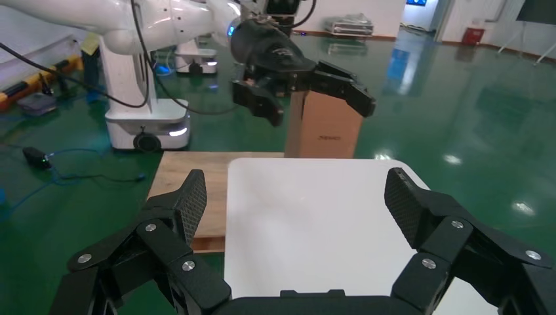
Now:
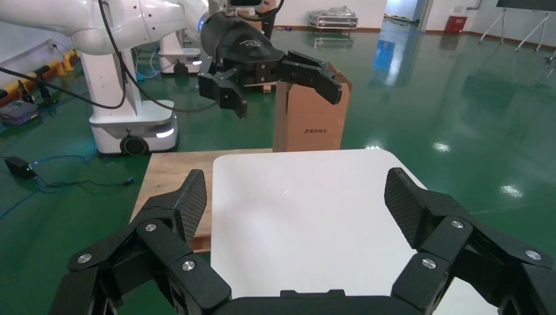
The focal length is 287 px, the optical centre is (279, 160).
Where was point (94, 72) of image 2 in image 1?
[113, 69]
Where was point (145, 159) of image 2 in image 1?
[157, 157]
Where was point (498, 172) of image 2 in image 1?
[511, 188]
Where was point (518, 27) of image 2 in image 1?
[538, 41]
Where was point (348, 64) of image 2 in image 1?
[362, 72]
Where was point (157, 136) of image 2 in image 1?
[170, 134]
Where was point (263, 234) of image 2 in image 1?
[276, 239]
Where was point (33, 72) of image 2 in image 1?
[54, 66]
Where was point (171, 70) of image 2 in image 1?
[186, 70]
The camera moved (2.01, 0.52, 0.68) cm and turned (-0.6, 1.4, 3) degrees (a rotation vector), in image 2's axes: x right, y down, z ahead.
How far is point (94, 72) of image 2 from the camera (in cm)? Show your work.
Same point in image 1: (113, 69)
Lens distortion: small
With the camera's turn undone = (113, 69) rotated by (0.6, -1.4, -3) degrees = (98, 73)
Parallax in x = 98 - 94 = 4 px, too small to triangulate
Estimated depth: about 169.2 cm
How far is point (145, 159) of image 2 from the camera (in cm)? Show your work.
Same point in image 1: (157, 157)
Lens distortion: small
With the camera's turn undone = (157, 157) rotated by (0.6, -1.4, -3) degrees = (149, 161)
Parallax in x = 149 - 145 = 4 px, too small to triangulate
Estimated depth: about 202.3 cm
